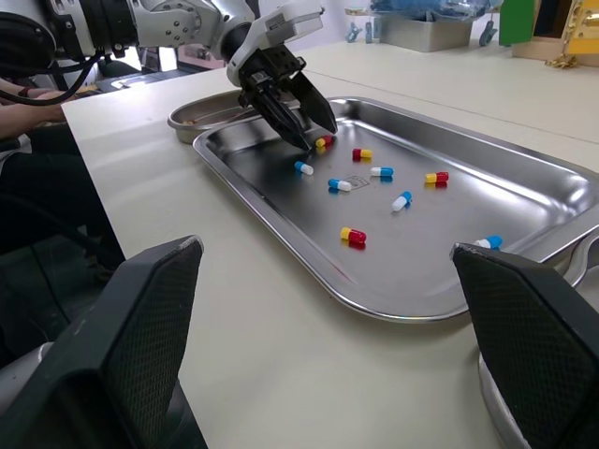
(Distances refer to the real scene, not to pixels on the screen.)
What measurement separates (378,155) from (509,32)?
44.1 cm

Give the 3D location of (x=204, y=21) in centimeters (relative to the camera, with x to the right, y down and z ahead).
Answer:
(-9.2, -21.0, 36.3)

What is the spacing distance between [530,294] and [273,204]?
0.768ft

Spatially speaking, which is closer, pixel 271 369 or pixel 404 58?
pixel 271 369

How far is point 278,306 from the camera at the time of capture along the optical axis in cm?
20.9

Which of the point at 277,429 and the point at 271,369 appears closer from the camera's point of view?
the point at 277,429

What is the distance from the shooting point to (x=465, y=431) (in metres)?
0.14

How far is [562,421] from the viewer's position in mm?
62

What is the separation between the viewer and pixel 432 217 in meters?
0.27

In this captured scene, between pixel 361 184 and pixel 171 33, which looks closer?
pixel 361 184

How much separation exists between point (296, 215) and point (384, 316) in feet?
0.44

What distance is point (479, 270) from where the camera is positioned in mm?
90

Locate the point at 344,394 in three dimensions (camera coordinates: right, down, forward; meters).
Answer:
(0.022, 0.075, 0.162)

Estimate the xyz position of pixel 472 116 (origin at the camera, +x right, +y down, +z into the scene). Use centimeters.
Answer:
(20.5, -12.9, 41.4)

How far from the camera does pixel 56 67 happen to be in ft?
1.09

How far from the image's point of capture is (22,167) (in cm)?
91.0

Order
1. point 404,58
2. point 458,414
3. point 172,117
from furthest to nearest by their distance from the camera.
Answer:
point 404,58 > point 172,117 > point 458,414

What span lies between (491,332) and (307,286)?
0.14 m

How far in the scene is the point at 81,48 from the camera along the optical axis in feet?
1.09

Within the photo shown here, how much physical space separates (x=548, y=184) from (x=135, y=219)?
0.33 meters

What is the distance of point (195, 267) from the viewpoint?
98mm

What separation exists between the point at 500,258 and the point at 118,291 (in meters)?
0.08

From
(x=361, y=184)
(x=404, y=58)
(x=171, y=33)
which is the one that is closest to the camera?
(x=361, y=184)
